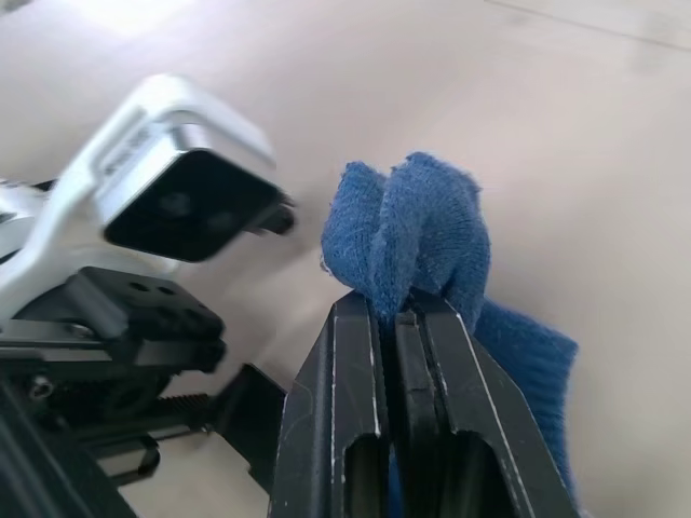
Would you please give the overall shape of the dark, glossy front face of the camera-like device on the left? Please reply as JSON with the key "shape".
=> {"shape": "rounded rectangle"}
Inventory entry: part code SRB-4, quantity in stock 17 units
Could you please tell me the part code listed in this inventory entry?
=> The part code is SRB-4.
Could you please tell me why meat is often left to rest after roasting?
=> To help it keep its juices
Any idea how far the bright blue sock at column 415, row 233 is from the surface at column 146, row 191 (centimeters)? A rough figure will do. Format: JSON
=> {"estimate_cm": 7}
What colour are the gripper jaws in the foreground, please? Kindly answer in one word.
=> Black
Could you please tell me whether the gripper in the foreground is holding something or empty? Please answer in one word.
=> Holding
